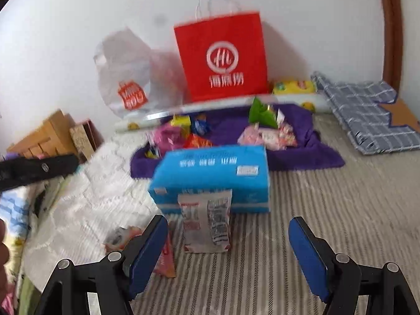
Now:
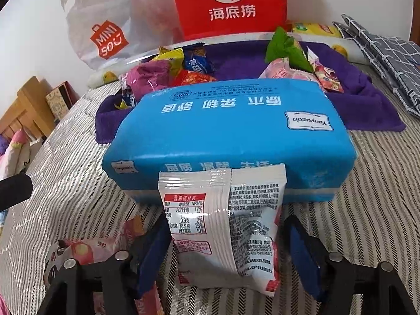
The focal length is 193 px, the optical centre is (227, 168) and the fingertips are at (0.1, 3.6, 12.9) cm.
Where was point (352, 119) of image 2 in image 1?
[298, 163]
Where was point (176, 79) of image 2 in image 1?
[186, 140]
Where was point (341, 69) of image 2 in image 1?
[298, 126]
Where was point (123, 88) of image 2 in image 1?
[152, 144]
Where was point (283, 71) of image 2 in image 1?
[250, 136]
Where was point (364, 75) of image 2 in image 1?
[312, 130]
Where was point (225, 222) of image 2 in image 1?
[206, 214]
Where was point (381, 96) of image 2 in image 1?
[318, 145]
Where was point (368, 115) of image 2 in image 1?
[310, 159]
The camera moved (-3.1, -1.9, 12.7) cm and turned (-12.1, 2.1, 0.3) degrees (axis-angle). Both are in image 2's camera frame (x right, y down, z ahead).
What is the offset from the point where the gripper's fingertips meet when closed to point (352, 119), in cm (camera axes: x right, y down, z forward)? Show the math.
Match in image 1: (298, 163)
Lens distortion: too large to triangulate
Depth ≈ 16.3 cm
Right of the camera ≈ 12.9 cm
Down from the camera ≈ -5.0 cm
From the fingertips = (right, down, depth) - fingertips = (12.9, -5.0, 16.3) - (0.1, 3.6, 12.9) = (12.8, -8.6, 3.4) cm
Is that point where the fingertips would close? no
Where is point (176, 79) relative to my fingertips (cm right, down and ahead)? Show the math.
Match in image 1: (186, 140)
Lens distortion: too large to triangulate
Depth ≈ 19.6 cm
Right of the camera ≈ -5.7 cm
Down from the camera ≈ -10.0 cm
From the fingertips = (right, down, depth) - fingertips = (-5.7, -10.0, 19.6) - (0.1, 3.6, 12.9) = (-5.8, -13.6, 6.7) cm
Is that point where the fingertips would close? no
